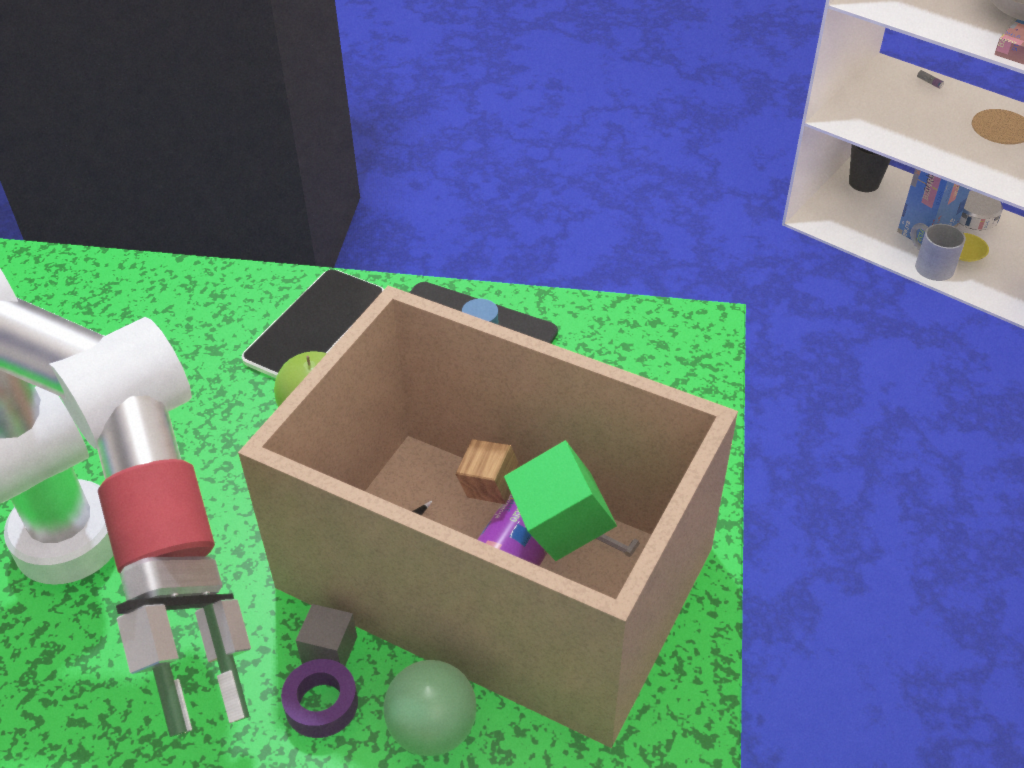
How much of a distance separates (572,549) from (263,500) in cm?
23.5

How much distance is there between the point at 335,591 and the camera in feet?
2.982

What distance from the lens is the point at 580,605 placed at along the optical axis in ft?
2.461

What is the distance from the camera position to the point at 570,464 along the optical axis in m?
0.882

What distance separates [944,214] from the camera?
84.74 inches

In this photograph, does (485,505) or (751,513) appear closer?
(485,505)

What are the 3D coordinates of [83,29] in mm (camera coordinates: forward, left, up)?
(1770, 643, 532)

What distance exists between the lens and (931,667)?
1592 mm

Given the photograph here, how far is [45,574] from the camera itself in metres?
0.949

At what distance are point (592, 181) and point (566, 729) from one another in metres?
1.621

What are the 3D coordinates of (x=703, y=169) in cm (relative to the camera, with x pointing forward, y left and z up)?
(237.1, -38.5, 43.1)

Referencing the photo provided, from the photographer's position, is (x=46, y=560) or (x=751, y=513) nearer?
(x=46, y=560)

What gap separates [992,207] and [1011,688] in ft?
3.299

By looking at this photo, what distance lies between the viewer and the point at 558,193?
2.322m

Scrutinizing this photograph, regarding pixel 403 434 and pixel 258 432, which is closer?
pixel 258 432

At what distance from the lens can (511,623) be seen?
2.653ft

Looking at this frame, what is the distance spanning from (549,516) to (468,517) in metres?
0.153
